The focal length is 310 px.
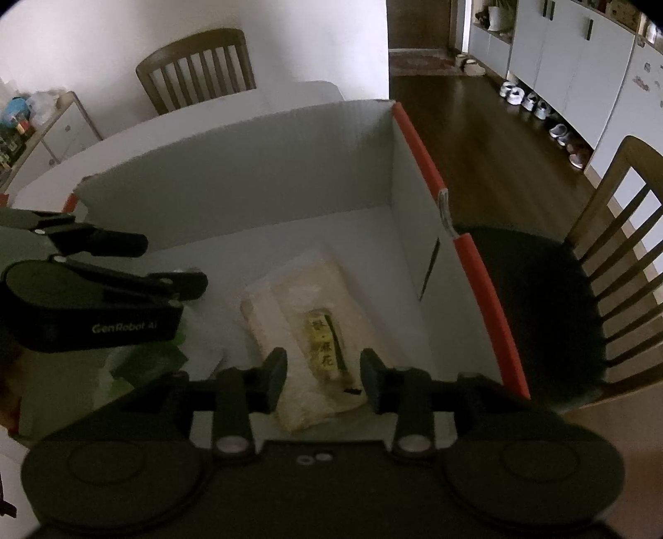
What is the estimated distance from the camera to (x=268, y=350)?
192 millimetres

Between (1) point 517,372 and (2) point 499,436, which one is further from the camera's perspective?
(1) point 517,372

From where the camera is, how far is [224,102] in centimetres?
42.6

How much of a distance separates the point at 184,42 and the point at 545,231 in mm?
1638

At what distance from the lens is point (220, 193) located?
0.234 meters

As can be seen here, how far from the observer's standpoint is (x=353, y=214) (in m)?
0.266

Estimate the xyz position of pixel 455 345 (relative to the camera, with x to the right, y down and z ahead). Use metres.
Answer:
(0.068, 0.033, 0.149)

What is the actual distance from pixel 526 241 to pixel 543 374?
0.298 metres

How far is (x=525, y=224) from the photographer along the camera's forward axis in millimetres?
1139

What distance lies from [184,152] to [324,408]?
199 mm

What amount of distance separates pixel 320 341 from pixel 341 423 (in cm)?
6.2

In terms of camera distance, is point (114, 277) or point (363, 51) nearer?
point (114, 277)

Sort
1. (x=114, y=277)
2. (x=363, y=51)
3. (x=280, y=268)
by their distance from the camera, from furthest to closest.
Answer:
(x=363, y=51) → (x=280, y=268) → (x=114, y=277)

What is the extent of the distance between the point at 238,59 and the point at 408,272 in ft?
3.305

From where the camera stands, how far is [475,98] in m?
1.651

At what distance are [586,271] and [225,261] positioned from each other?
0.816m

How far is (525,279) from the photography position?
54.6cm

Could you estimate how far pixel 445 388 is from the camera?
0.084m

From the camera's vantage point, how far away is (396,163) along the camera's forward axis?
0.691 ft

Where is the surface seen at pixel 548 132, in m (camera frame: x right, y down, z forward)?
(1.463, -0.986, 1.437)

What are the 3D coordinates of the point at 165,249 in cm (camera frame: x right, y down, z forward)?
(-15.7, -3.3, 27.7)

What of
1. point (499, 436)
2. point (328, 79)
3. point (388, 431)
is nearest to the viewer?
point (499, 436)

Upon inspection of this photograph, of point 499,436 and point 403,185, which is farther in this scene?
point 403,185
